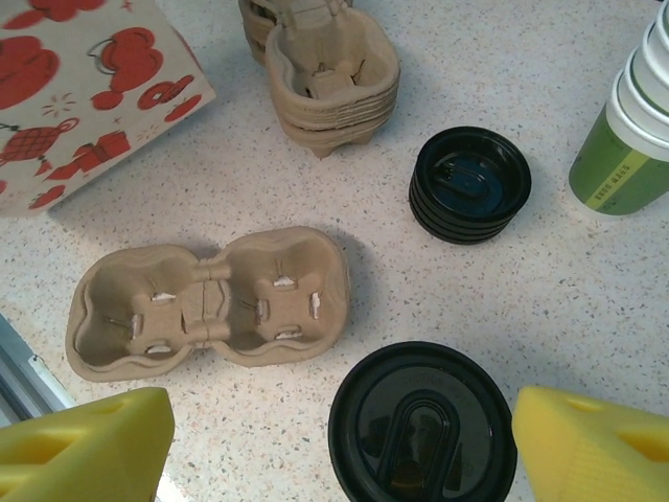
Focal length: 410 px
Suppose a robot labels objects in order along a horizontal pass, and the black lid @ (x=419, y=429) gets an earlier label than the cup @ (x=619, y=173). Did it start at the left or right? -> Left
Would moving the cup @ (x=619, y=173) leftward in the camera view bring it horizontally closer to the black lid @ (x=419, y=429)? -> Yes
Would it be incorrect to say the cup @ (x=619, y=173) sits farther from the lens than the black lid @ (x=419, y=429)? -> No
